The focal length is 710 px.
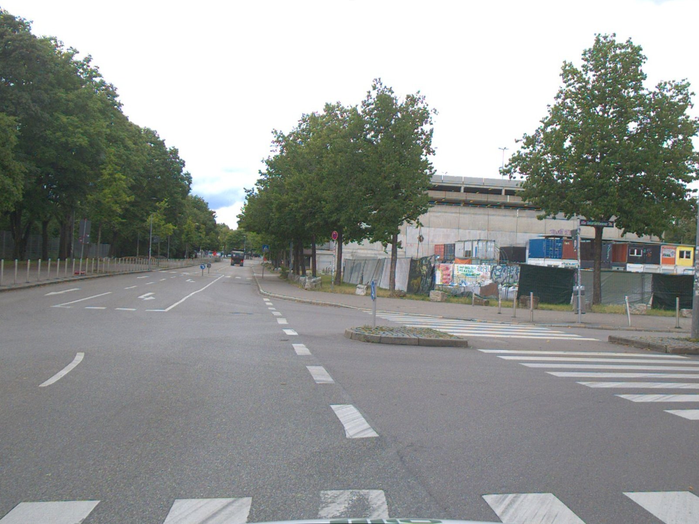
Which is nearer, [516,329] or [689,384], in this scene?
[689,384]

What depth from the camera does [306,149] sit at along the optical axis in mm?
42674

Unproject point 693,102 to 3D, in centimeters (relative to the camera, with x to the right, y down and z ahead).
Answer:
(1513, -667, 3095)

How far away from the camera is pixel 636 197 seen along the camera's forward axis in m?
30.4

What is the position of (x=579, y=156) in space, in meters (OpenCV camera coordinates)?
(9.34, -4.11, 28.72)

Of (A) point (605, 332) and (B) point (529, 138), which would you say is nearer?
(A) point (605, 332)

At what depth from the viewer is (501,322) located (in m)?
22.1

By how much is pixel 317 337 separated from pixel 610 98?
21.7m

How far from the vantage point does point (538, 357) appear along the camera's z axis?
12595 mm

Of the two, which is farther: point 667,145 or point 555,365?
point 667,145

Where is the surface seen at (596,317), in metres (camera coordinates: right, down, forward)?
(8.60, 1.84, 24.53)

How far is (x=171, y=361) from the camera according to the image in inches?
417

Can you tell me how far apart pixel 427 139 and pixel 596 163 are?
351 inches

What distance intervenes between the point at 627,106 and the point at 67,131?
32.6 m

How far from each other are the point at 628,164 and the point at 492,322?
35.8 ft

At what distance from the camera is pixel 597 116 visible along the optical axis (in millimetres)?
28935

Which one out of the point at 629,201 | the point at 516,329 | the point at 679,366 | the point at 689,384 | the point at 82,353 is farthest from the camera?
the point at 629,201

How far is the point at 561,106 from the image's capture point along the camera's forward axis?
3131cm

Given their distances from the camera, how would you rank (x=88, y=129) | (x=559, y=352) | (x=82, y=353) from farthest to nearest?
(x=88, y=129) → (x=559, y=352) → (x=82, y=353)

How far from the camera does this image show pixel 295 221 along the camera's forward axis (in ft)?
166

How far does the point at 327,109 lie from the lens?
44569 millimetres

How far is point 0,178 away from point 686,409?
109 ft

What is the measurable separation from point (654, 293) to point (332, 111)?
2166 centimetres
